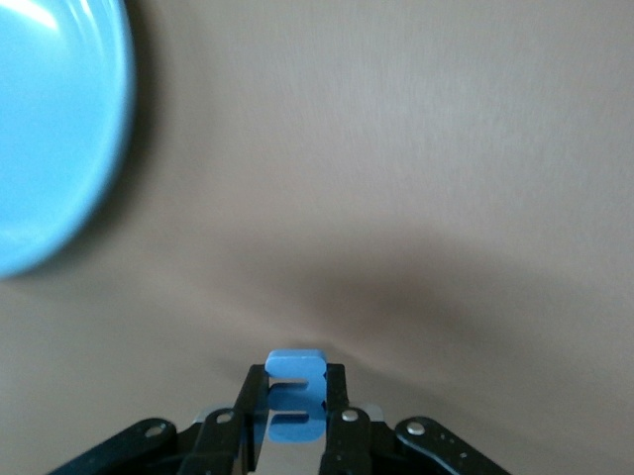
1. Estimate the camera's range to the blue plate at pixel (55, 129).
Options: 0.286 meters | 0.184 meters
0.184 meters
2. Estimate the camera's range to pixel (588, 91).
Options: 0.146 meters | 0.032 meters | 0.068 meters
0.146 meters
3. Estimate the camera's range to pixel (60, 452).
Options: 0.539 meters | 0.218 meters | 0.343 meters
0.218 meters
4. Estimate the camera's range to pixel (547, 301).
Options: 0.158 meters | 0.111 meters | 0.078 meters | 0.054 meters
0.158 meters
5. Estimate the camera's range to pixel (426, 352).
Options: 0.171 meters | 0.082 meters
0.171 meters
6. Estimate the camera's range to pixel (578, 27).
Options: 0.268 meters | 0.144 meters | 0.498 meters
0.144 meters
